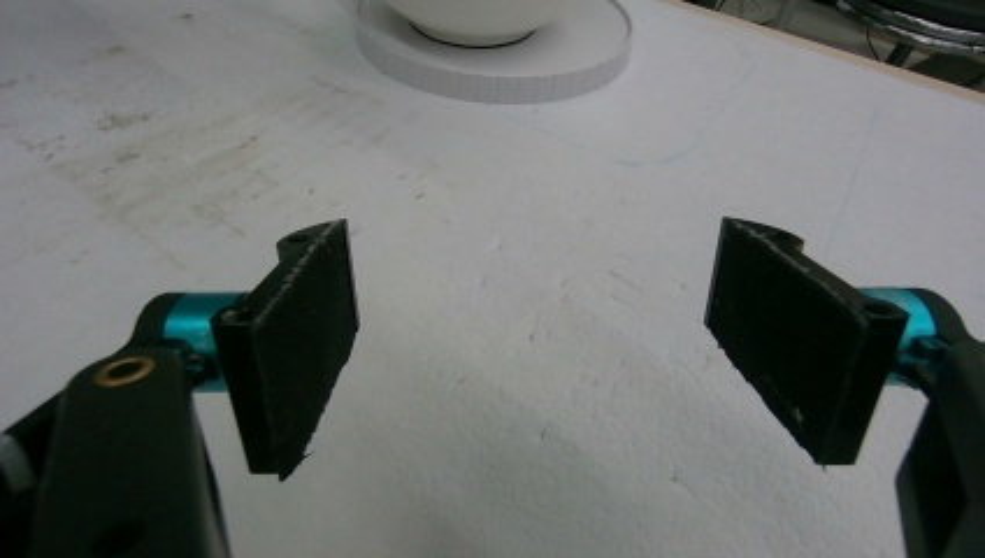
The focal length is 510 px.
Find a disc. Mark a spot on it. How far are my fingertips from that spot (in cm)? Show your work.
Where the fingertips would meet: at (531, 307), depth ≈ 11.2 cm
Disc: at (500, 63), depth ≈ 26.0 cm
Forward = object depth - fingertip depth = 26.0 - 11.2 = 14.8 cm
Right of the fingertips ≈ -0.4 cm
Down from the fingertips ≈ -11.7 cm
Total distance = sqrt(forward^2 + right^2 + down^2) = sqrt(14.8^2 + (-0.4)^2 + (-11.7)^2) = 18.9 cm
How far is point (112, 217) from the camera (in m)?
0.189
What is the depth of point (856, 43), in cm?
190.9
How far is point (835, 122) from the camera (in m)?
0.270
